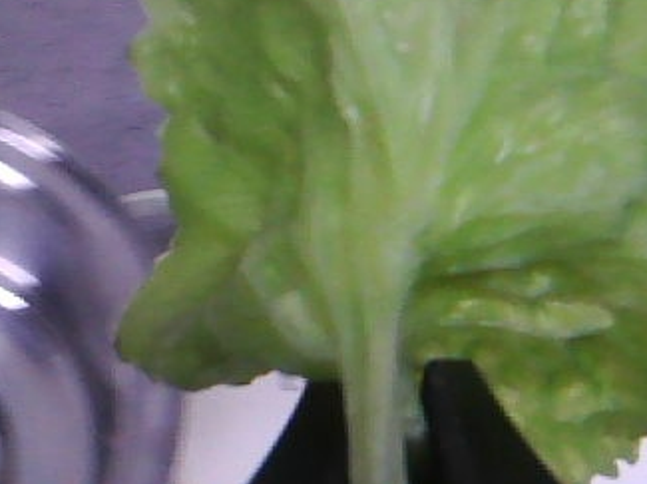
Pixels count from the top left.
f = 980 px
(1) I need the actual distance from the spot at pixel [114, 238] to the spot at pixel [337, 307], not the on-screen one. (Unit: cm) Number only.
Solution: 29.6
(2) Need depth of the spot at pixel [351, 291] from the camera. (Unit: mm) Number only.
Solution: 98
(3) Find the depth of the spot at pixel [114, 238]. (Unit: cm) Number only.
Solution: 38.4
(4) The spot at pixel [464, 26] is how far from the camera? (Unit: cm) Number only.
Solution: 10.1
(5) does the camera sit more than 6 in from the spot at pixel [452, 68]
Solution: no
